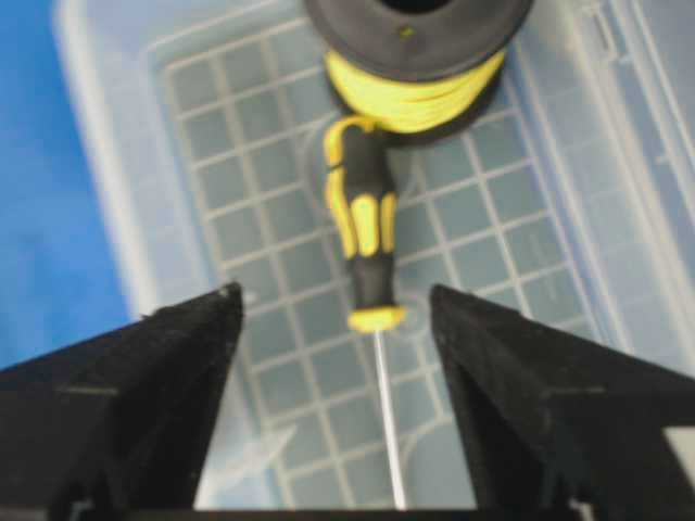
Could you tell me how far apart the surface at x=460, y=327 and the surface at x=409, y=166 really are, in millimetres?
Straight line: 201 mm.
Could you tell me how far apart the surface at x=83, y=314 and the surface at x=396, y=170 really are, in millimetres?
Straight line: 169 mm.
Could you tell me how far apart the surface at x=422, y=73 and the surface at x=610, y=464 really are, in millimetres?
Straight line: 192 mm.
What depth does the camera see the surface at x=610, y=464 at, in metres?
0.082 m.
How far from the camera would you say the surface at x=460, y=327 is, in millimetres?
Looks like 137 mm.
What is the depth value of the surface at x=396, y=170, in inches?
Roughly 12.9 in.
